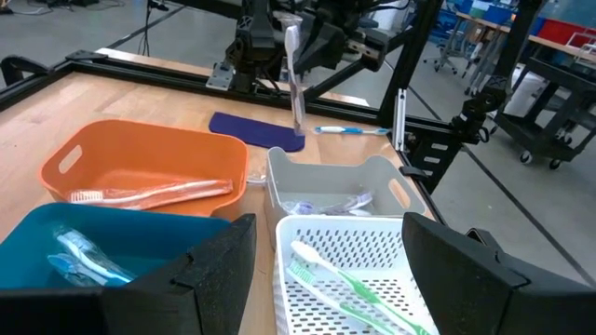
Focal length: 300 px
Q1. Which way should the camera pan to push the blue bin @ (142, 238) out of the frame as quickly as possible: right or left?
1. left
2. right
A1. 2

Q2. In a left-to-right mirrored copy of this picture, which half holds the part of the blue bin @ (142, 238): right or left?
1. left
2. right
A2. 2

